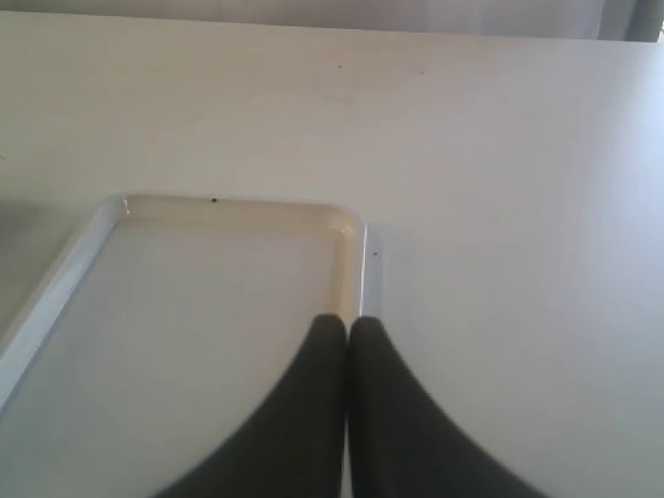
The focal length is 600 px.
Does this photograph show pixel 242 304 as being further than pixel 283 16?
No

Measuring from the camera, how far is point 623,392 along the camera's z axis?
0.310 meters

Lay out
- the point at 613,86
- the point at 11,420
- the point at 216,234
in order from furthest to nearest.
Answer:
the point at 613,86, the point at 216,234, the point at 11,420

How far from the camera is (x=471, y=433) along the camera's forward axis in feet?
0.953

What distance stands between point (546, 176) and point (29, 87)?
0.485m

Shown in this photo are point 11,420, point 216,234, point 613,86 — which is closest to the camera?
point 11,420

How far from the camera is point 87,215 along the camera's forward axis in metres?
0.422

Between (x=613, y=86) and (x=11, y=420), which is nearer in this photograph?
(x=11, y=420)

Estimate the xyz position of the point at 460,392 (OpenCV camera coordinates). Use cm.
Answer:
(6.5, 7.2, 30.9)

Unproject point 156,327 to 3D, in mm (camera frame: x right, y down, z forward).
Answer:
(-98, 44, 342)

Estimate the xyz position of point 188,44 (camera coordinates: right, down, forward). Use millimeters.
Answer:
(-163, -233, 680)

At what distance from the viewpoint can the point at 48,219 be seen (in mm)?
418

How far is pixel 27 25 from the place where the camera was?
719mm

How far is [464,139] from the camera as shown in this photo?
1.684 feet

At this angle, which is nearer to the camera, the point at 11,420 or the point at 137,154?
the point at 11,420

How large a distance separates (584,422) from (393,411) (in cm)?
24.8

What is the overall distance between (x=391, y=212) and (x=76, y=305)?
8.35 inches

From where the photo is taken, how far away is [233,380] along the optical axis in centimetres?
31.5

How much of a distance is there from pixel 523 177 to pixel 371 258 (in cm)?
15.8

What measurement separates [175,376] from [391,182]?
22.3 centimetres

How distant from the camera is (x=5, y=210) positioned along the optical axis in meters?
0.426

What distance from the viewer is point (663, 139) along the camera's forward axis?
20.28 inches

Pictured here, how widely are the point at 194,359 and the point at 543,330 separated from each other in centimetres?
19.4
